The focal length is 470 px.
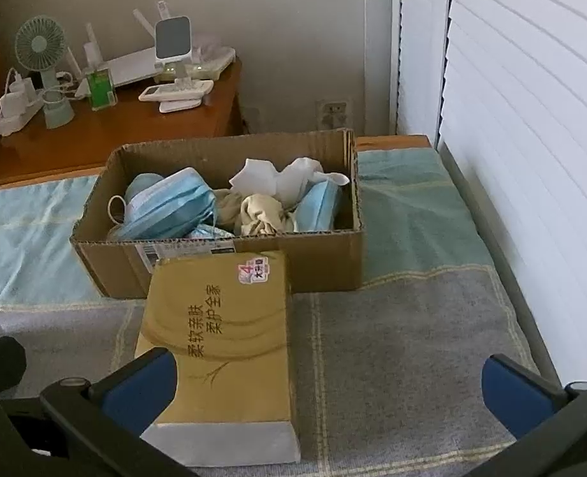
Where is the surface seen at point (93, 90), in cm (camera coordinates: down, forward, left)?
(-27.5, 80.4, 37.8)

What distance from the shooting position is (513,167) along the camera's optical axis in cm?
36.1

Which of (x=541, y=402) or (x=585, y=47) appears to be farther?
(x=585, y=47)

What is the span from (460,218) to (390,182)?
85 mm

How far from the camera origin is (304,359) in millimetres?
325

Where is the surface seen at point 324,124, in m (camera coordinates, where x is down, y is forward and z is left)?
(-0.275, 1.119, -0.073)

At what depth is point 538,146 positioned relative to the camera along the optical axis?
0.31 metres

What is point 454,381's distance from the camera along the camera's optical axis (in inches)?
11.54

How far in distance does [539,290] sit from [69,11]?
1040 millimetres

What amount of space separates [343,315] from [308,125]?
2.747 feet

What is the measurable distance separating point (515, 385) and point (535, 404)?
0.01 metres

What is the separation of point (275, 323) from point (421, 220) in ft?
0.66

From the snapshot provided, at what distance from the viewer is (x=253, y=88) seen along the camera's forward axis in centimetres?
104.9

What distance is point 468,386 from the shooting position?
0.950 feet

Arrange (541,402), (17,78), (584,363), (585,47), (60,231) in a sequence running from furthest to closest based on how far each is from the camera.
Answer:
(17,78) → (60,231) → (584,363) → (585,47) → (541,402)

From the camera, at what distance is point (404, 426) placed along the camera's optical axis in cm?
27.7

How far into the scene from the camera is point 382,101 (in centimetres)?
104.9

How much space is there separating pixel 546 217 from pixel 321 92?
828mm

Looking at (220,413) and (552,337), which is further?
(552,337)

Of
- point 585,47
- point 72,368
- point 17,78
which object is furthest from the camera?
point 17,78

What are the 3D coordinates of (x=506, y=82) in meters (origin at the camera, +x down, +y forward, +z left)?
(-0.132, 0.353, -0.176)

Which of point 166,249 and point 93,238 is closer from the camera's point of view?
point 166,249

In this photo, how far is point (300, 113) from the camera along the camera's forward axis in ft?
3.60
